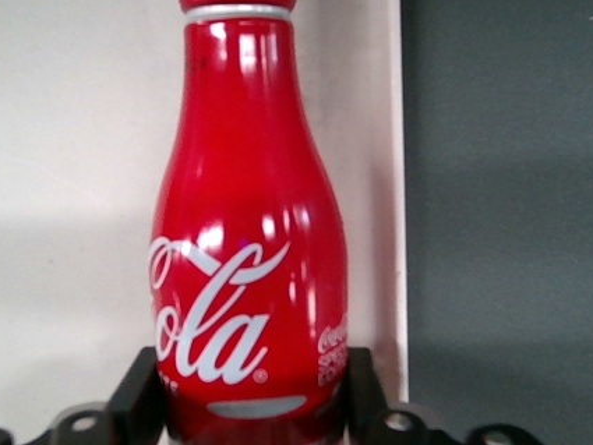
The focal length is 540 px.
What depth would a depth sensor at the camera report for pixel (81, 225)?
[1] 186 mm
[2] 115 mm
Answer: 1
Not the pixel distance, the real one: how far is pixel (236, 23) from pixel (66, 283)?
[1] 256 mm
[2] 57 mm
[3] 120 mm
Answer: 3
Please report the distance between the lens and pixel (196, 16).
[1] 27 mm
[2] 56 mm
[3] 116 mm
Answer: 3
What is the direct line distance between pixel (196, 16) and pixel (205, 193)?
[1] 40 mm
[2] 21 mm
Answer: 1
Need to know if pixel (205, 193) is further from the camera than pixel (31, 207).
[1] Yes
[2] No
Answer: 2
